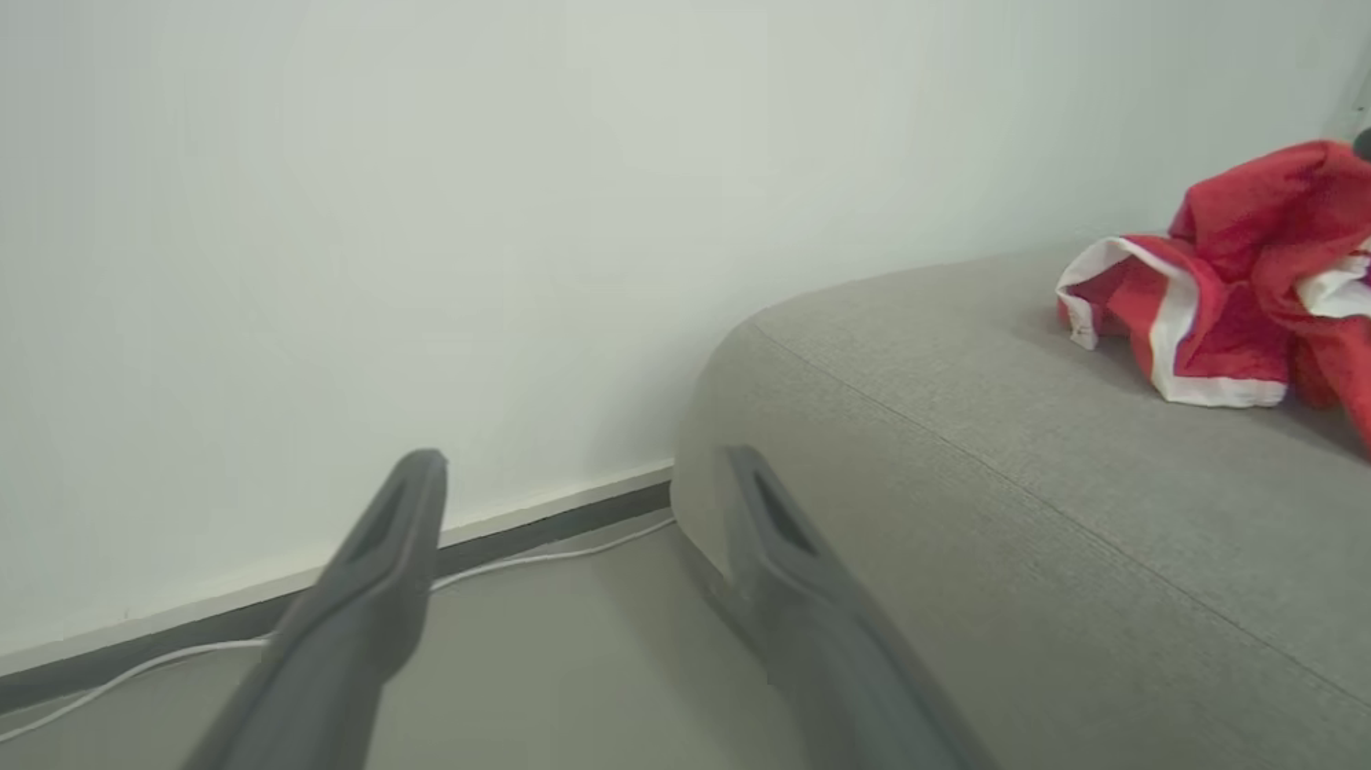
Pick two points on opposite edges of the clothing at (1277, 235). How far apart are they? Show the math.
Physical size ≈ 16.5 cm
Edges: (1226, 408), (1305, 143)
Apparent size = √((1305 - 1226)² + (408 - 143)²) = 277 px
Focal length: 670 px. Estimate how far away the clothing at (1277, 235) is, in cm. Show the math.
Depth = focal length × physical size / apparent size = 670 × 16.5 / 277 = 39.9 cm
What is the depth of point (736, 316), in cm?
81.2
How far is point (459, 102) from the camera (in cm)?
53.0
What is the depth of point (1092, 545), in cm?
37.3
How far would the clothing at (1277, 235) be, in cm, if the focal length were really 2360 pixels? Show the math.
Depth = focal length × physical size / apparent size = 2360 × 16.5 / 277 = 140.6 cm
